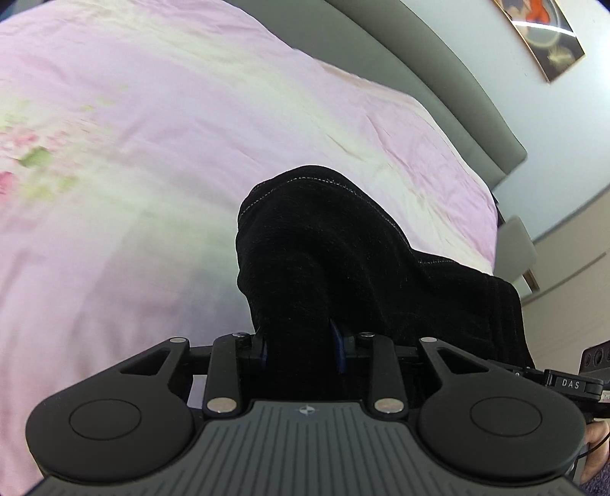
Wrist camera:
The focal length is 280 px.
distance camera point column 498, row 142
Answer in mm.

1111 mm

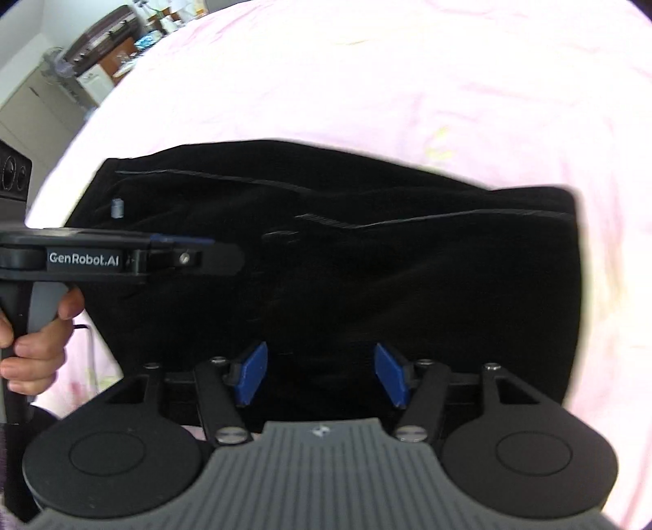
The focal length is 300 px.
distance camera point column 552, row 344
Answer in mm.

184 mm

